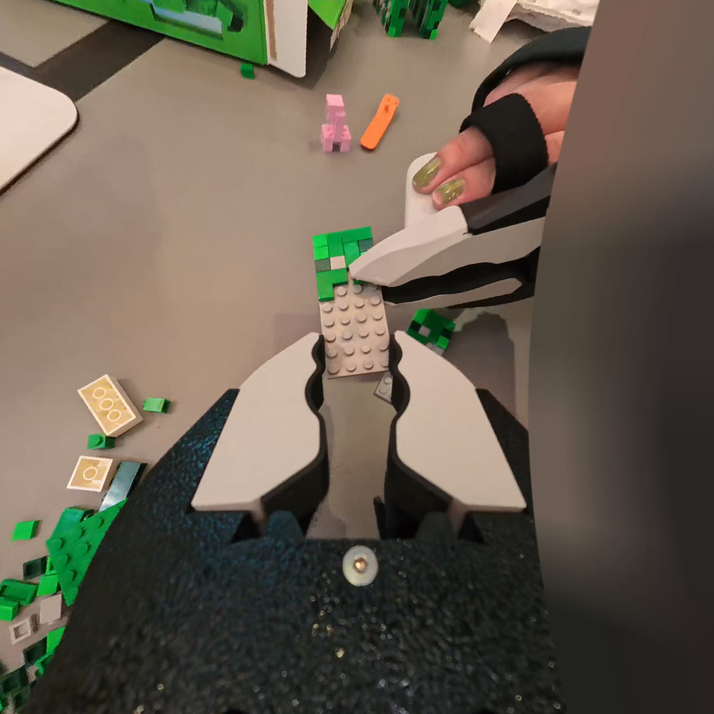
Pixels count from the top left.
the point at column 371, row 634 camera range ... 1.7 in
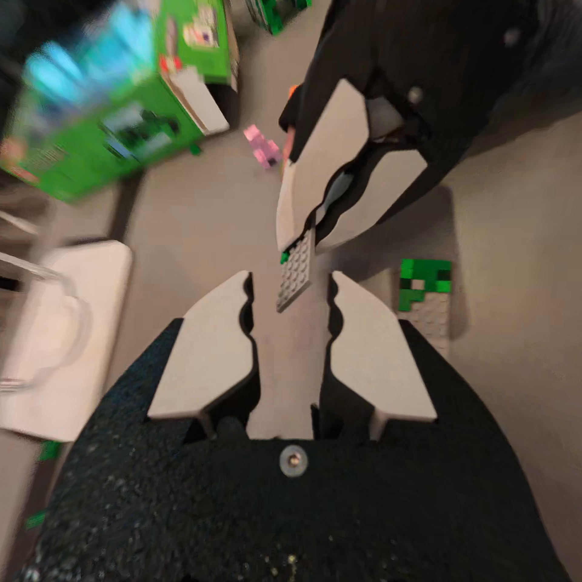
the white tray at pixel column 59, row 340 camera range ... 11.4 in
